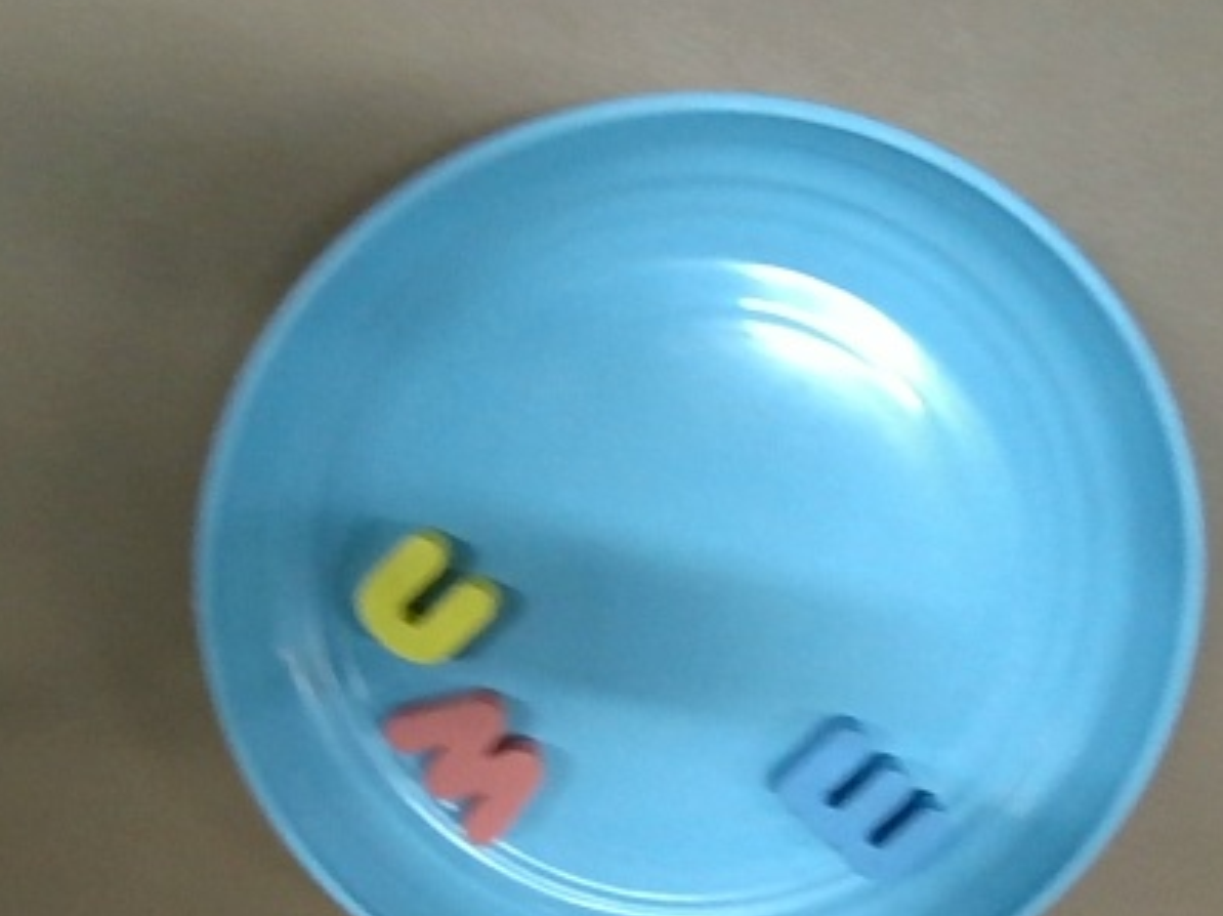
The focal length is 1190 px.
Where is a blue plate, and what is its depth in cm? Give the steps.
Location: (794, 438)
Endpoints: (198, 568), (1203, 568)
Size in pixels = 1203 − 198 = 1005 px
Physical size ≈ 19.4 cm
Distance from the camera = focal length × physical size ÷ size in pixels = 1190 × 19.4 ÷ 1005 = 23.0 cm
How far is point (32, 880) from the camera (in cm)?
26.6
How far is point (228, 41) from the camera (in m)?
0.22
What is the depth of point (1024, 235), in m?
0.22
